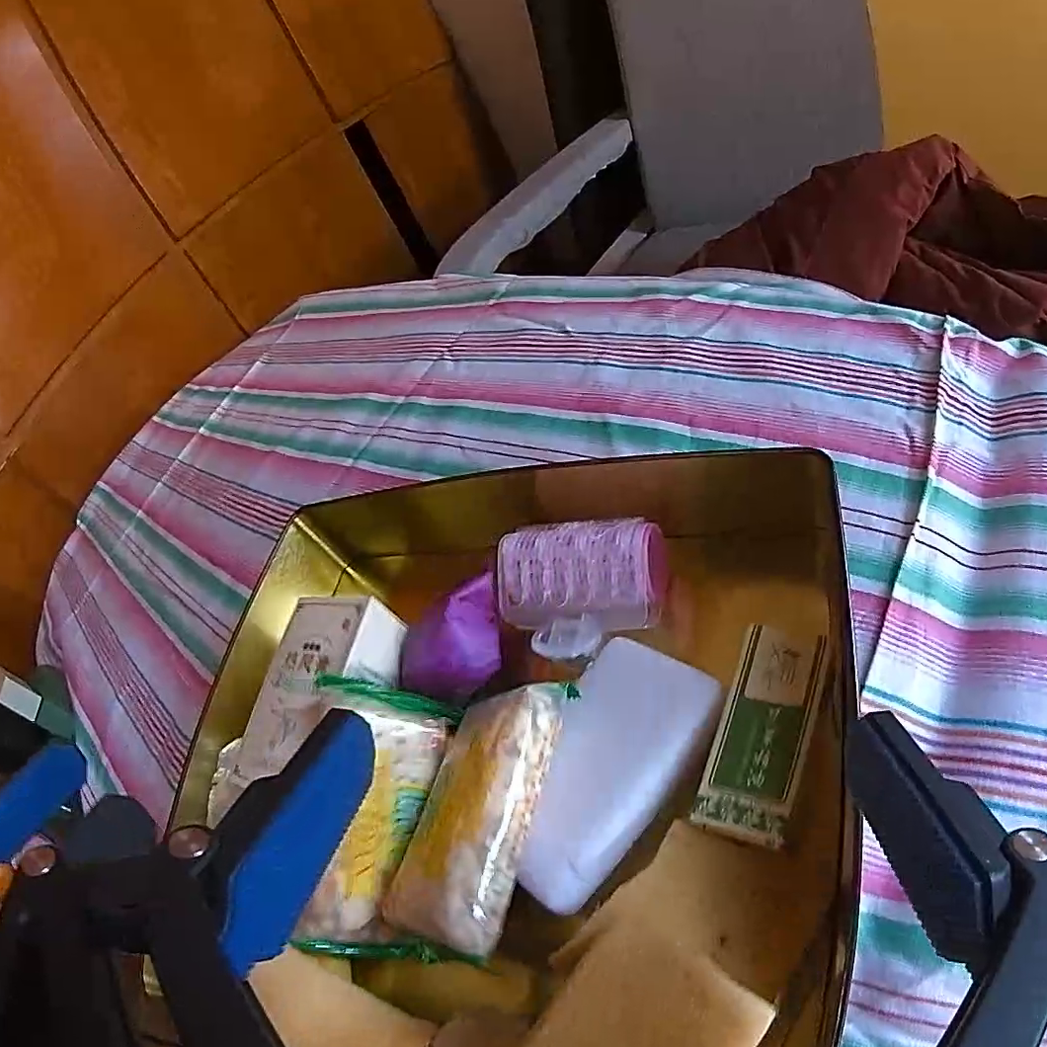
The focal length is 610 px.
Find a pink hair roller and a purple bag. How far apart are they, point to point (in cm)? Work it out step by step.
Pink hair roller: pixel (582, 575), depth ≈ 23.5 cm
Purple bag: pixel (453, 644), depth ≈ 23.1 cm
Offset in the image plane ≈ 5.8 cm
Depth offset = 23.5 - 23.1 = 0.4 cm
Straight-line distance = sqrt(offset in the image plane^2 + depth offset^2) = sqrt(5.8^2 + 0.4^2) = 5.8 cm
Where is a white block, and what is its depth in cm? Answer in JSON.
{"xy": [616, 767], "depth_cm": 19.6}
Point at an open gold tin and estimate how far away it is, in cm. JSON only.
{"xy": [571, 481], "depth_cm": 25.4}
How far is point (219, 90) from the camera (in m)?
0.609
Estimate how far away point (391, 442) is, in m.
0.397
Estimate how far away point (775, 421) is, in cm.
29.4
